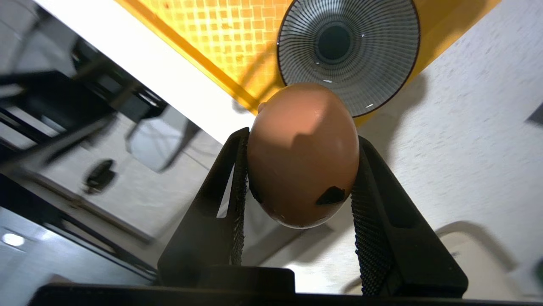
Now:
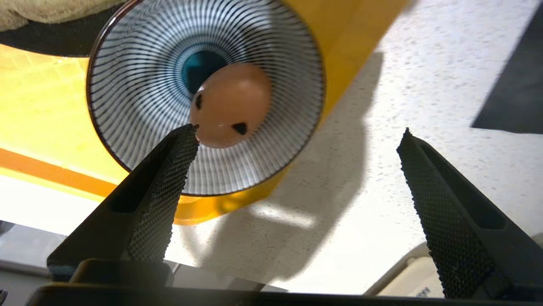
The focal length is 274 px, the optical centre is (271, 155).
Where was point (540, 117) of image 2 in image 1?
out of view
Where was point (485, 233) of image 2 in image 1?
on the gripper
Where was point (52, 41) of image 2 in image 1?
out of view
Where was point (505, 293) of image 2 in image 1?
on the gripper
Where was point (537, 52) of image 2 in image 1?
out of view
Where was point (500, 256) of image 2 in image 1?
on the gripper
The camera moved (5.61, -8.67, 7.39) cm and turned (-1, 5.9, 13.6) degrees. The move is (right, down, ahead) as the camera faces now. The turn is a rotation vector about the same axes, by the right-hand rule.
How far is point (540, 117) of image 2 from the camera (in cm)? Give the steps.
Match in image 1: out of view, so can't triangulate
Depth by eye ≈ 25.6 cm
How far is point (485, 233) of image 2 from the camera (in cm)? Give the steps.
Match in image 1: it moves with the camera, so can't triangulate
Depth by eye ≈ 7.3 cm
